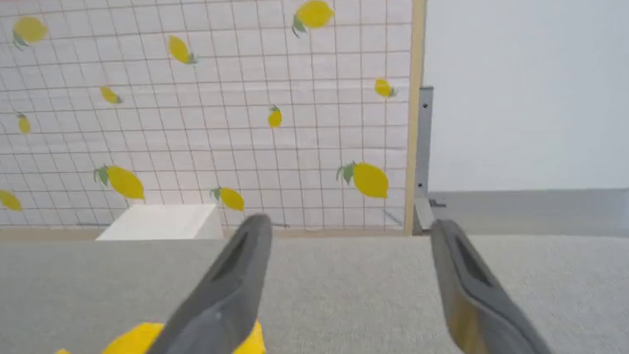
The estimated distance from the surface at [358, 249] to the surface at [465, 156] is 28.9 inches.
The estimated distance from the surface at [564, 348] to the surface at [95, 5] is 37.0 inches.
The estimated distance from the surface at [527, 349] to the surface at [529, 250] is 15.0 inches.
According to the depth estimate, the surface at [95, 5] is 32.3 inches from the camera.
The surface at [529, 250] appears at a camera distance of 15.7 inches.
